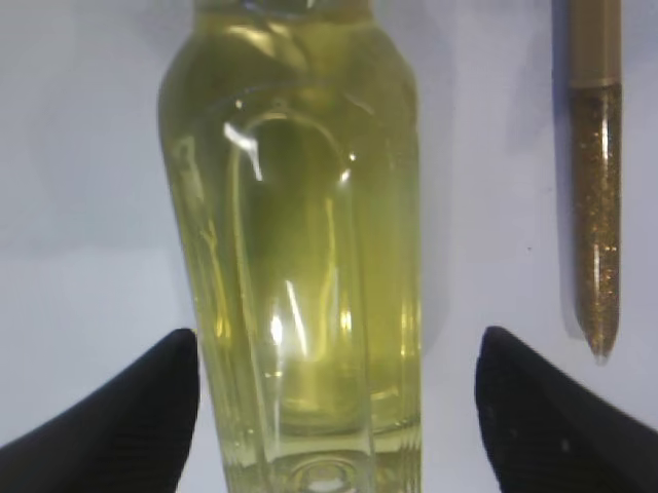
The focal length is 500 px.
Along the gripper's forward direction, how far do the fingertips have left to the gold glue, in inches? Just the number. 2.2
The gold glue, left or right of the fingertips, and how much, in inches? 3.3 right
